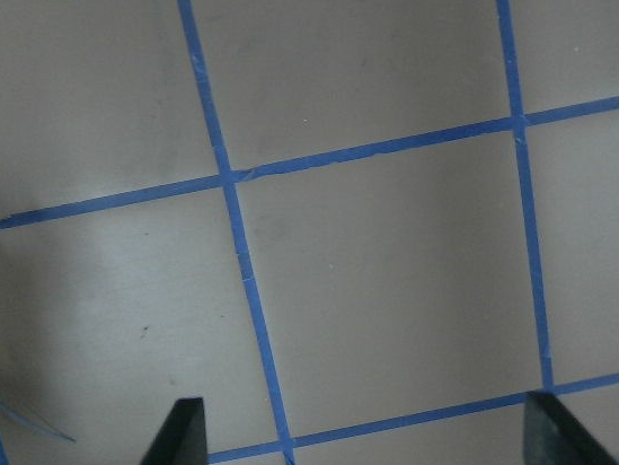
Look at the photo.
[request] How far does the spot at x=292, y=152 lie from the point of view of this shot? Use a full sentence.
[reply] In this image, the depth of the spot at x=292, y=152 is roughly 416 millimetres.
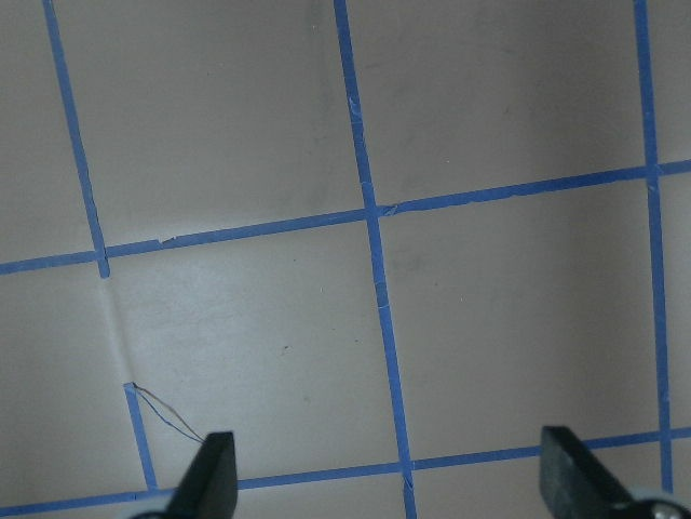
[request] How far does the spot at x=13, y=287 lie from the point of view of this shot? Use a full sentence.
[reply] In this image, the depth of the spot at x=13, y=287 is roughly 459 millimetres.
